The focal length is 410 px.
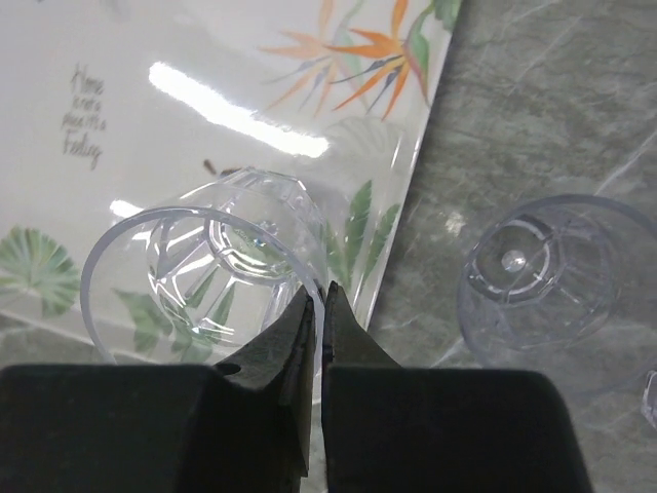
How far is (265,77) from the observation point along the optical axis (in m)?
0.24

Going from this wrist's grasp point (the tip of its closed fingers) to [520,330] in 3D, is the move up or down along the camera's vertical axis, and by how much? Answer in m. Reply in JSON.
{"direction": "down", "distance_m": 0.035}

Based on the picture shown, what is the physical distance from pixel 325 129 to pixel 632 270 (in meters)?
0.20

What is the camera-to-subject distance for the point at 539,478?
28 mm

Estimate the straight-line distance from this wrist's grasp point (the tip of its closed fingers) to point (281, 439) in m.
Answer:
0.09

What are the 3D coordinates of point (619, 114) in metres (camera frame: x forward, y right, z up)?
(0.220, 0.156, 0.072)

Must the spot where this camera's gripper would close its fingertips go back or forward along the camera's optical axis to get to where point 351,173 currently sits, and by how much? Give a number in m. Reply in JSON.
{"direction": "forward", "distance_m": 0.094}

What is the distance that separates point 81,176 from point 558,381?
338 mm

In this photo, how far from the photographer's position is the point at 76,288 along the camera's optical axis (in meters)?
0.29

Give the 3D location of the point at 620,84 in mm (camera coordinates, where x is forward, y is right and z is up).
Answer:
(218, 155, 87)

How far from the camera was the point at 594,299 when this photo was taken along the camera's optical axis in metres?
0.24

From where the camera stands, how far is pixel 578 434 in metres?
0.26

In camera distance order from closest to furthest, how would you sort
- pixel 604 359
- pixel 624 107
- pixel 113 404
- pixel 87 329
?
pixel 113 404
pixel 624 107
pixel 604 359
pixel 87 329

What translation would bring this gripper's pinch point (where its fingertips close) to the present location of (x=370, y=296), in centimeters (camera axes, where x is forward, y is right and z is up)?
(10.4, 2.6, -1.4)

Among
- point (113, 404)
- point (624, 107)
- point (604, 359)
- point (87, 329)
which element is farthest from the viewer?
point (87, 329)

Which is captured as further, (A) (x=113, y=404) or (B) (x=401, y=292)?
(B) (x=401, y=292)

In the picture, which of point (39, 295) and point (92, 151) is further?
point (39, 295)

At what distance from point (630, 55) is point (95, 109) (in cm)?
31.7

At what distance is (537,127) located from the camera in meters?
0.23

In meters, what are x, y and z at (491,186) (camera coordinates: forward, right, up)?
(0.237, 0.091, 0.034)

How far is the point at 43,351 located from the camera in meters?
0.31

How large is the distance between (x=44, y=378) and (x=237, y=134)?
232 mm

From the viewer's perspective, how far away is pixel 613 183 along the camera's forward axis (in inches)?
8.92

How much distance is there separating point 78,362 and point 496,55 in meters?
0.36

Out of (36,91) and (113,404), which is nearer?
(113,404)

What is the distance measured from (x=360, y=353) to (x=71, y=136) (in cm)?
27.3

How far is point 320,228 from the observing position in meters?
0.25
